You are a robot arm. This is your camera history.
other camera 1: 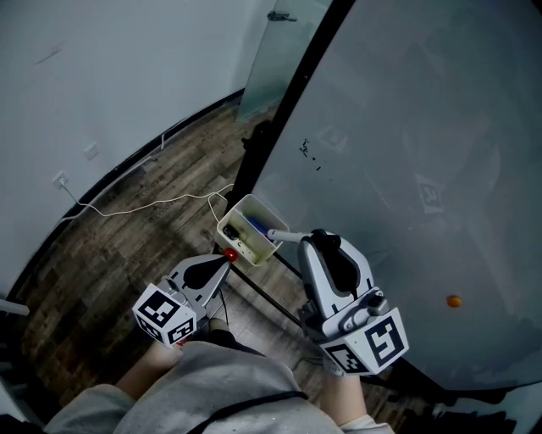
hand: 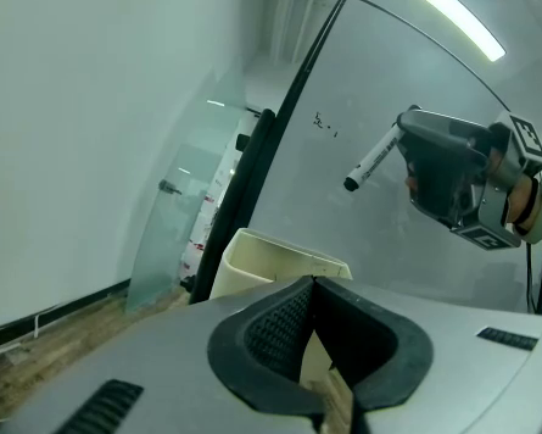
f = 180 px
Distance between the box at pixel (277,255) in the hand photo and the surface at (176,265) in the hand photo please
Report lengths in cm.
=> 257.6 cm
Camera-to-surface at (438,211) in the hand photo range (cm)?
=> 15.7 cm
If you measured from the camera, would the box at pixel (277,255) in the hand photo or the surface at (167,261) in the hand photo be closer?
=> the box at pixel (277,255) in the hand photo
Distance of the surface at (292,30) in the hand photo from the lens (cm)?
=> 172.0 cm
